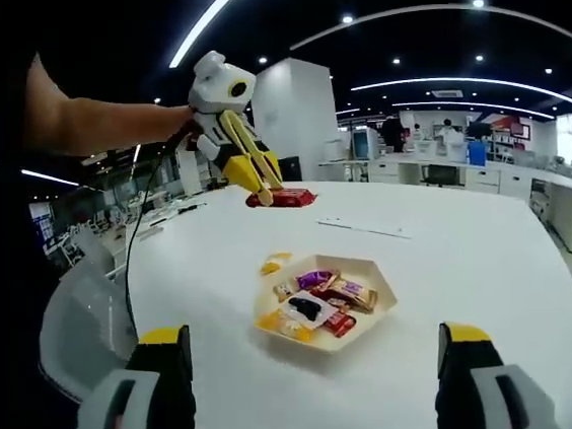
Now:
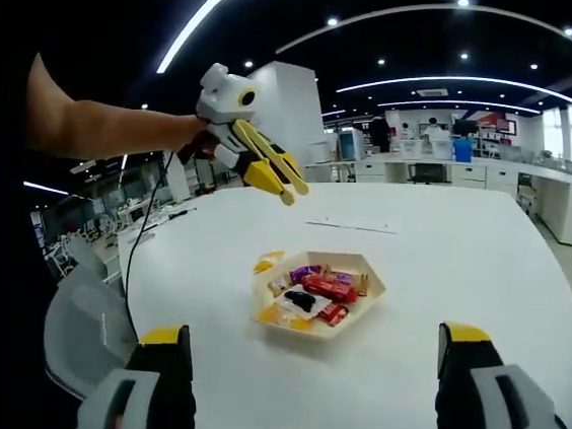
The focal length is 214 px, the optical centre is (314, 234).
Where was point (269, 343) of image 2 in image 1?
[271, 352]
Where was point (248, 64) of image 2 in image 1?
[263, 60]
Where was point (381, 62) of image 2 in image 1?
[396, 61]
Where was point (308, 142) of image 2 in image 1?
[322, 140]
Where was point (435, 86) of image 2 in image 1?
[450, 87]
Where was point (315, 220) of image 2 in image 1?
[326, 221]
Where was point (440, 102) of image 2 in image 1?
[455, 104]
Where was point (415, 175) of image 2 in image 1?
[428, 177]
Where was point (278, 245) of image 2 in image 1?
[286, 246]
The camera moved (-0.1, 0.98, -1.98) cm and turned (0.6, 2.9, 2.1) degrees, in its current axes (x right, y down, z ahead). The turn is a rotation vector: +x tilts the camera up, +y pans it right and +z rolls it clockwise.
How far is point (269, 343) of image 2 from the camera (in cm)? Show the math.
Same point in image 1: (271, 352)
Lens distortion: too large to triangulate
Depth by eye ≈ 26.5 cm
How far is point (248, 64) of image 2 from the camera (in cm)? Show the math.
Same point in image 1: (263, 60)
Lens distortion: too large to triangulate
Depth by eye ≈ 253.5 cm
